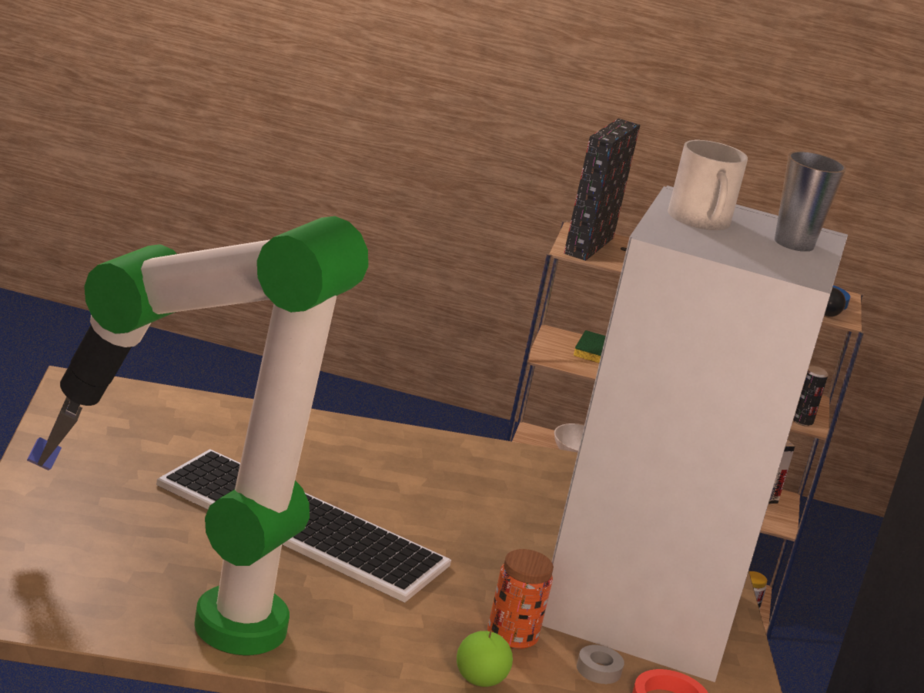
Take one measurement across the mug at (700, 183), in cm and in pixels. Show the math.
Real size ≈ 8.4 cm
Opposite edges: (676, 177), (739, 193)
Apparent size = √((739 - 676)² + (193 - 177)²) = 65 px
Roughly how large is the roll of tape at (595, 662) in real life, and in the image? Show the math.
Real size ≈ 6.1 cm
Opposite edges: (578, 658), (621, 670)
Apparent size = √((621 - 578)² + (670 - 658)²) = 45 px
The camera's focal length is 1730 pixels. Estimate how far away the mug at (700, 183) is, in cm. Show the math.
Depth = focal length × real size / apparent size = 1730 × 8.4 / 65 = 223.6 cm
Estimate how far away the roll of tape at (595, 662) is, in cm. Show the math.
Depth = focal length × real size / apparent size = 1730 × 6.1 / 45 = 234.5 cm
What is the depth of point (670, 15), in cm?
447.4
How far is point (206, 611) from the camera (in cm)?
224.1
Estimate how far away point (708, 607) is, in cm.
233.2
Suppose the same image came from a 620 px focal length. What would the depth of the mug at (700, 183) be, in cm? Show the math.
Depth = focal length × real size / apparent size = 620 × 8.4 / 65 = 80.1 cm
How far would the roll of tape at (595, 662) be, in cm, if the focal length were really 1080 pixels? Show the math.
Depth = focal length × real size / apparent size = 1080 × 6.1 / 45 = 146.4 cm
